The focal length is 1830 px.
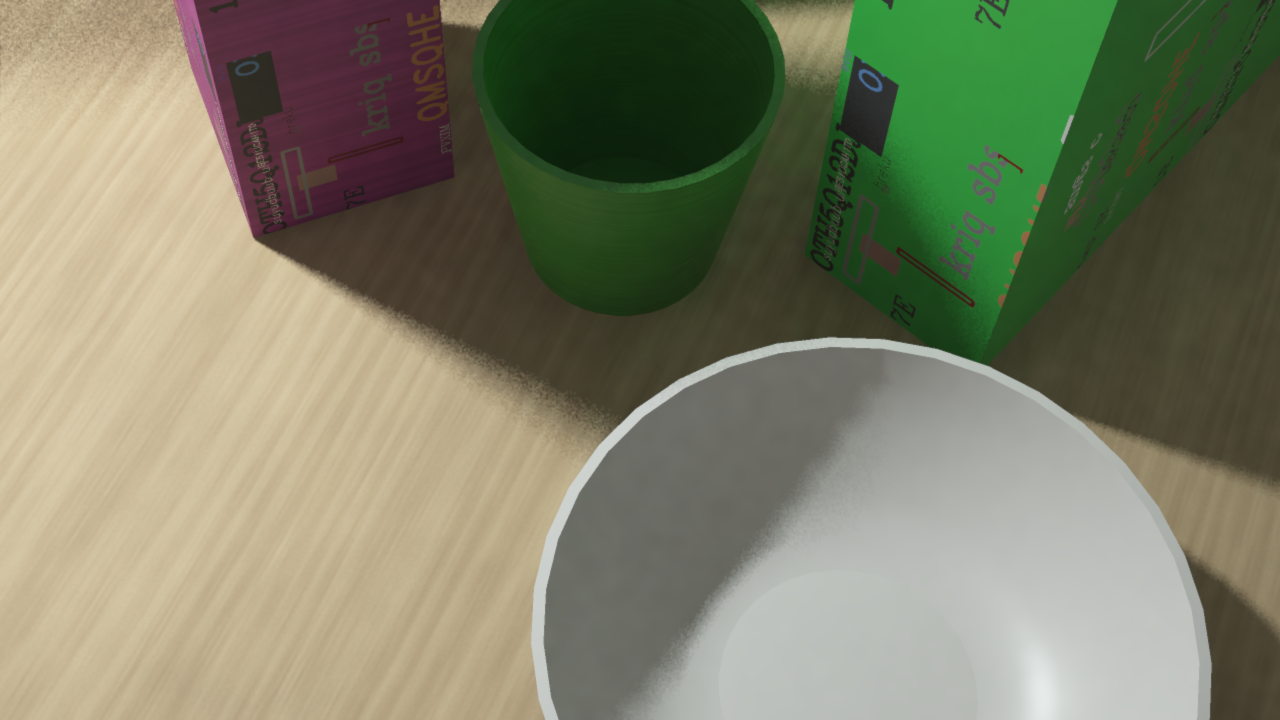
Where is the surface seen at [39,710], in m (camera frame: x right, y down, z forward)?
(-0.159, 0.093, 0.484)

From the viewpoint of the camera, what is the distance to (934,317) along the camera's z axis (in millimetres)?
539

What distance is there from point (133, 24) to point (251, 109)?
11.6 centimetres

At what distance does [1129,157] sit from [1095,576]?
12.2 cm

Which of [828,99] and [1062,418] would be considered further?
[828,99]

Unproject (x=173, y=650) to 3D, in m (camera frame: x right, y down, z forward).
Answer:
(-0.126, 0.078, 0.494)

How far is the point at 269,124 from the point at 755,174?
0.509 ft

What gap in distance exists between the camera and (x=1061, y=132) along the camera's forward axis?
1.466ft

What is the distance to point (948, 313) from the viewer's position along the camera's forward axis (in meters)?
0.533

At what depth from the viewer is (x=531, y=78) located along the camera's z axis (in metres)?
0.538

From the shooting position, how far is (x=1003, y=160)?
469 millimetres

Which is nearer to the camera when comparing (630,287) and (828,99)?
(630,287)

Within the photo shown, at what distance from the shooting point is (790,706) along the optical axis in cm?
48.8

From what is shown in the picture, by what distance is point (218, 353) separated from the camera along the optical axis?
0.543 metres

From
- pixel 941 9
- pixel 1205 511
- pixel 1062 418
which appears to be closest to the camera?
pixel 941 9

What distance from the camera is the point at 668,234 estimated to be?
506mm

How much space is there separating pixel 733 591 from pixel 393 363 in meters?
0.123

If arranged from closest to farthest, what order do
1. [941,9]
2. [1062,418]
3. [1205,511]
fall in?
[941,9] → [1062,418] → [1205,511]

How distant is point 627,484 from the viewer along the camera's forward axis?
19.18 inches

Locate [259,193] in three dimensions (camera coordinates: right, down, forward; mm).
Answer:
(-113, -50, 547)

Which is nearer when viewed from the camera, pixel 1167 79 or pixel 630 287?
pixel 1167 79

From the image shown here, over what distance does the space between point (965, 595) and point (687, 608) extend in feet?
0.253
